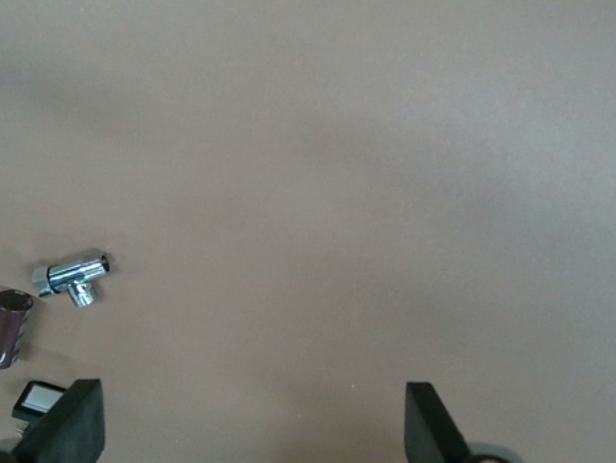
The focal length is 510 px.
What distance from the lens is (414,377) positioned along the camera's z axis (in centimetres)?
49.1

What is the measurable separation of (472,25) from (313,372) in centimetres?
32.2

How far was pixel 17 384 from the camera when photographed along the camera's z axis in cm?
45.4

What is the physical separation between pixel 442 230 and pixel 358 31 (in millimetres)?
178

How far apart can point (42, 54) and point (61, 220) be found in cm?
12.8

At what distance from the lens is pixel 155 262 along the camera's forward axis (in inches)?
16.76

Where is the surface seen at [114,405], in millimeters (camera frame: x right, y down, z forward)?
(-180, 161, 471)

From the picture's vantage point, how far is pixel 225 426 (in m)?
0.491

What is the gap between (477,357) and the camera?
19.30 inches

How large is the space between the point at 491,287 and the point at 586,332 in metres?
0.111

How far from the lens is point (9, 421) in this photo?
18.35 inches

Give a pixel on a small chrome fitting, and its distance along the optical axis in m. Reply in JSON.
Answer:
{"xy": [72, 277], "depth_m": 0.402}

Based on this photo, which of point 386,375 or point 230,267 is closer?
point 230,267

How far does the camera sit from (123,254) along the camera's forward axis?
1.380 ft

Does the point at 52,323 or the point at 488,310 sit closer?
the point at 52,323

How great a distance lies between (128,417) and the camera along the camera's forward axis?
0.477 m

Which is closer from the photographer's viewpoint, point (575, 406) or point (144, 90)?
point (144, 90)

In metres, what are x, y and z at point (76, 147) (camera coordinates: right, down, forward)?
(-0.180, -0.065, 0.386)
